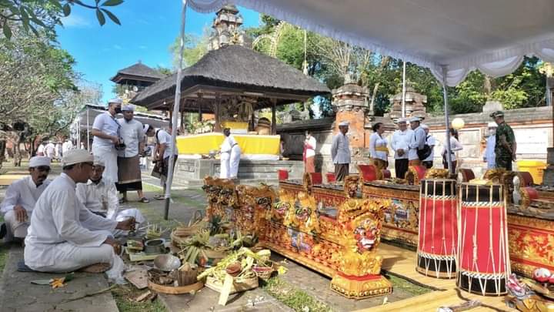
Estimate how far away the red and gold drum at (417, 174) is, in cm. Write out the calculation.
Edge pixels: (405, 175), (425, 175)
True size ~ 26.5 cm
Size in the image = 425 - 405 = 20 px
Focal length ~ 380 px
Depth = focal length * true size / size in the image = 380 * 26.5 / 20 = 503.5 cm
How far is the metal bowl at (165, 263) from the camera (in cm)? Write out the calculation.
Edge pixels: (153, 263), (181, 263)
True size ~ 25.5 cm
Size in the image = 181 - 153 = 28 px
Depth = focal length * true size / size in the image = 380 * 25.5 / 28 = 346.1 cm
